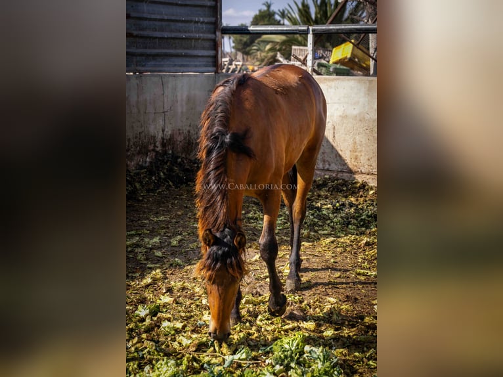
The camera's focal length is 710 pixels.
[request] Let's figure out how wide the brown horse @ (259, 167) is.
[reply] approximately 0.59 metres
